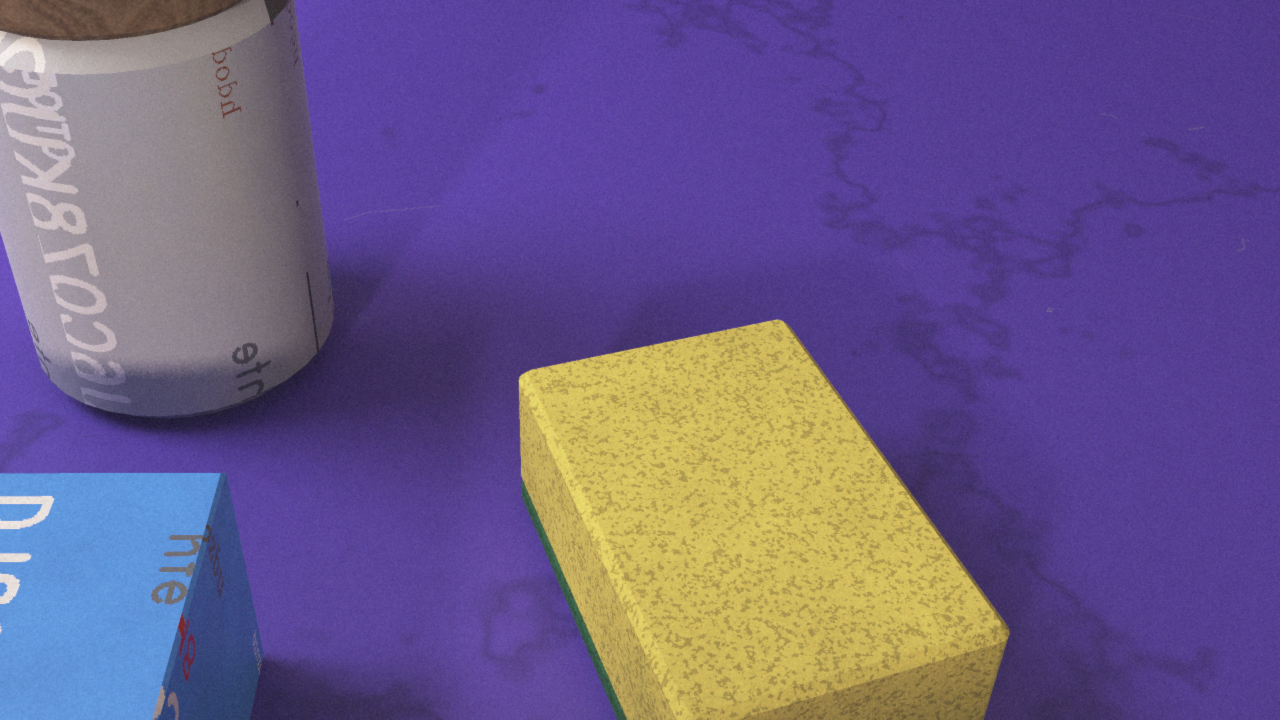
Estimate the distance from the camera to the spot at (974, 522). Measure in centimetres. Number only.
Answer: 34.1
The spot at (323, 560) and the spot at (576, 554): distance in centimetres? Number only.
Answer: 6.5
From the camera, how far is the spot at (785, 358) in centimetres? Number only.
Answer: 32.5
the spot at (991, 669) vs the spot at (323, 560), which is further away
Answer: spot at (323, 560)
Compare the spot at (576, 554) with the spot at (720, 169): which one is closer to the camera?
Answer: spot at (576, 554)
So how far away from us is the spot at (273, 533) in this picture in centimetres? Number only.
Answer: 33.1
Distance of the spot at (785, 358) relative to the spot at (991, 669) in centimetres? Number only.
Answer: 8.8
